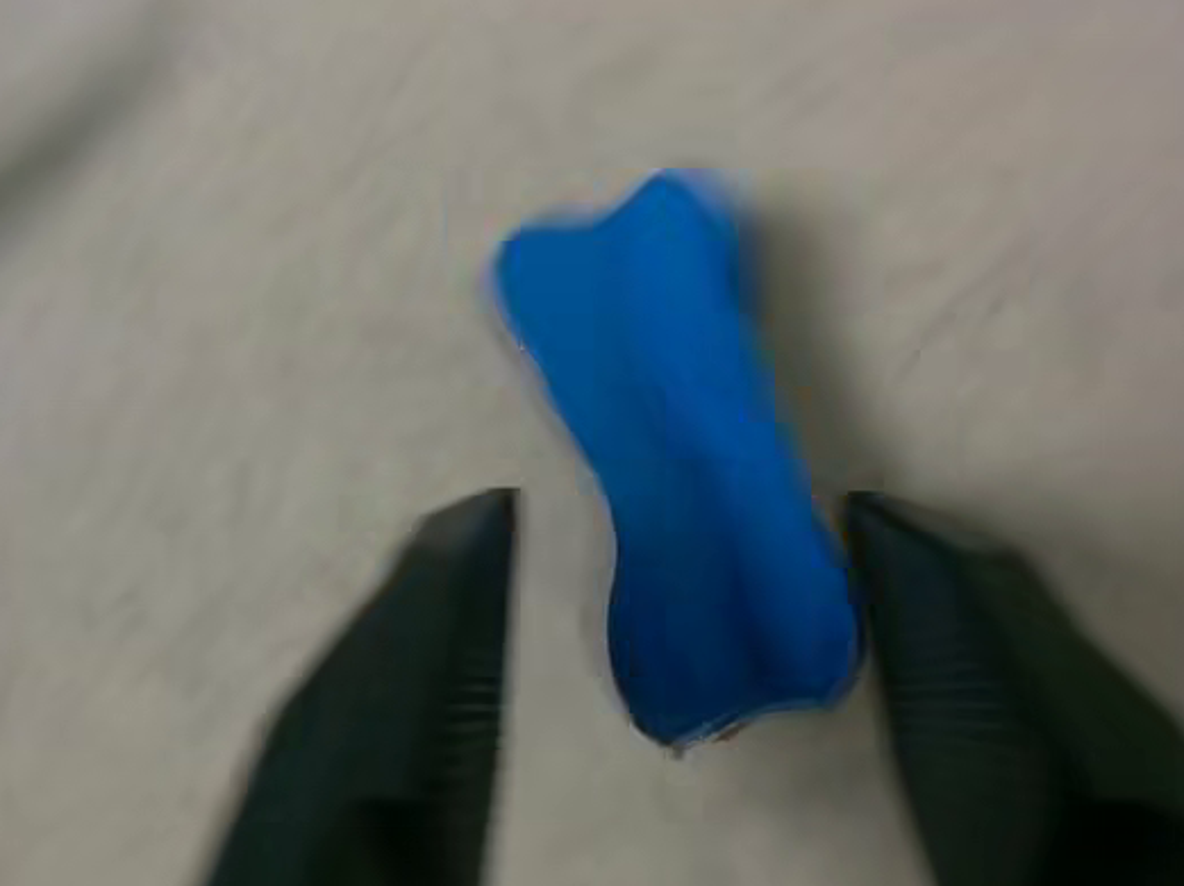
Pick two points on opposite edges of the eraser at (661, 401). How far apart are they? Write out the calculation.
Actual size ≈ 7.0 cm
Opposite edges: (604, 211), (757, 716)
Size in pixels = sqrt((757 - 604)^2 + (716 - 211)^2) = 528 px
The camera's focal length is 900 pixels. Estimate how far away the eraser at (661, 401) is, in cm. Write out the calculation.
Distance = focal length * actual size / size in pixels = 900 * 7.0 / 528 = 11.9 cm
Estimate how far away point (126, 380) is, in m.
0.17
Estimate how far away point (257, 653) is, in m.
0.15
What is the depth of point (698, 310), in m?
0.12
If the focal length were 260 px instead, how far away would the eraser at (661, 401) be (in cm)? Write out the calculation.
Distance = focal length * actual size / size in pixels = 260 * 7.0 / 528 = 3.4 cm
